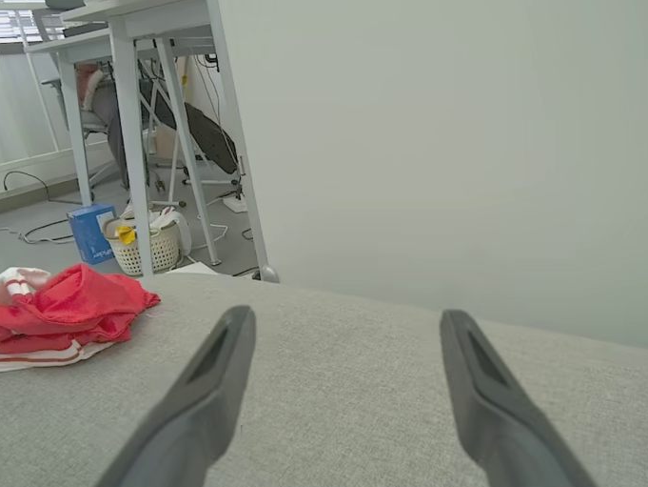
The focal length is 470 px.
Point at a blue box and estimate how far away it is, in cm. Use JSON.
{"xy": [88, 216], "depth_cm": 157.6}
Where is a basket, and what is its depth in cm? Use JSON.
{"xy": [165, 238], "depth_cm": 145.9}
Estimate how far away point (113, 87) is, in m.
2.12
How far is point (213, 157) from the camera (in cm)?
235.3
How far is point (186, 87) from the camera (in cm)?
229.7
